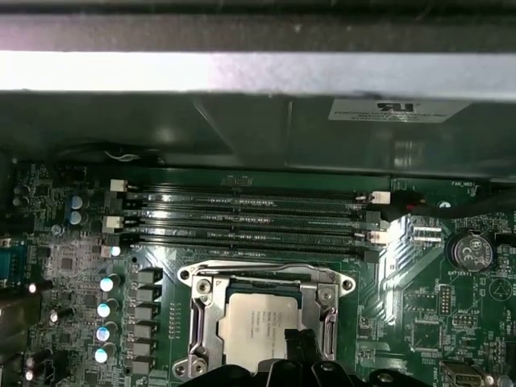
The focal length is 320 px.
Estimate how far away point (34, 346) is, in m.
0.194
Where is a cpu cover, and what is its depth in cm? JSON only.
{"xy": [265, 279], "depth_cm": 18.0}
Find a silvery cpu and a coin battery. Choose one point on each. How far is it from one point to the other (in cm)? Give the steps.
Silvery cpu: pixel (253, 327), depth ≈ 17.7 cm
Coin battery: pixel (471, 249), depth ≈ 17.2 cm
Offset in the image plane ≈ 12.6 cm
Depth offset = 17.7 - 17.2 = 0.5 cm
Distance = √(offset in the image plane² + depth offset²) = √(12.6² + 0.5²) = 12.6 cm
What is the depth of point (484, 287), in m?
0.177
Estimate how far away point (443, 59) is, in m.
0.038
